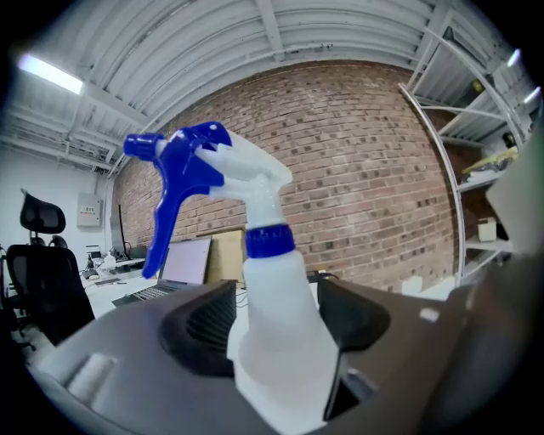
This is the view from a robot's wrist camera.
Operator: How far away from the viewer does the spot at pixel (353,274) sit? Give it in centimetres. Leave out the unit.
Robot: 61.1
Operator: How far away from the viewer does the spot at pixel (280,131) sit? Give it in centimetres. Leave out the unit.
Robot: 75.5
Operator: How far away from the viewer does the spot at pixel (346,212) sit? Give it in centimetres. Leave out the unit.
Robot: 64.4
